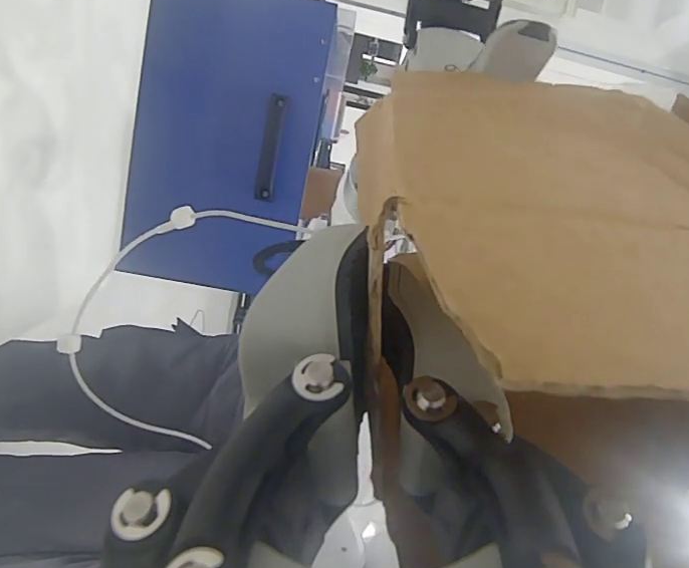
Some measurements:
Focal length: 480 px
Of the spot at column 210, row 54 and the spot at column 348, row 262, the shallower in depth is the spot at column 348, row 262.
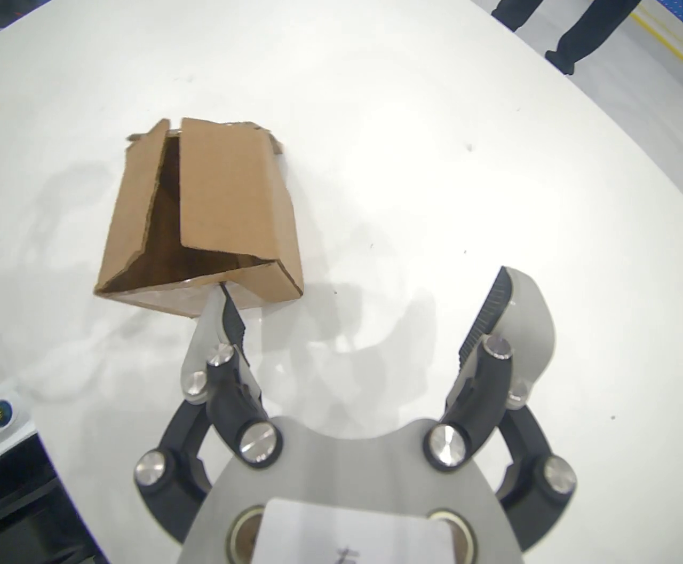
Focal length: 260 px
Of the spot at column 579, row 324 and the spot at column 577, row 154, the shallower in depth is the spot at column 579, row 324.
